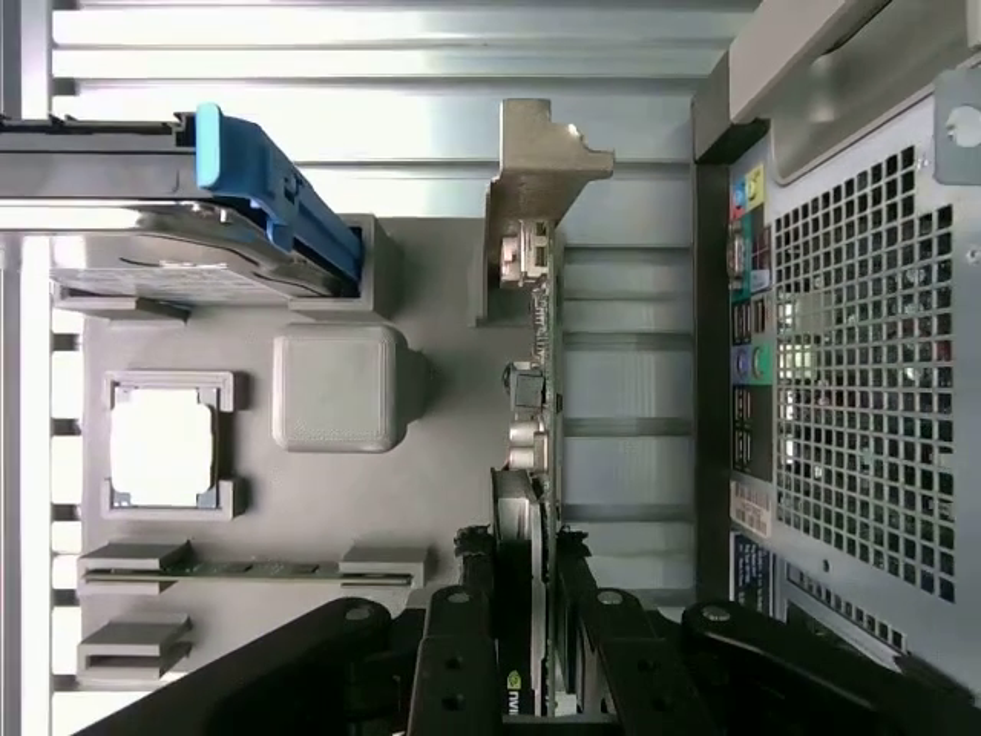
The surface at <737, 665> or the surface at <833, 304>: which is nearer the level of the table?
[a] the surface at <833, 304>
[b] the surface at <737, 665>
a
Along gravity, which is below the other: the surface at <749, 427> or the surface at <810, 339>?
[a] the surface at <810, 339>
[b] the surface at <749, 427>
b
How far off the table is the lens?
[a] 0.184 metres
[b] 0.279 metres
b
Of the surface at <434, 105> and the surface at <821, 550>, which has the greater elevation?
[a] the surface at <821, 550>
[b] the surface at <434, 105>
a
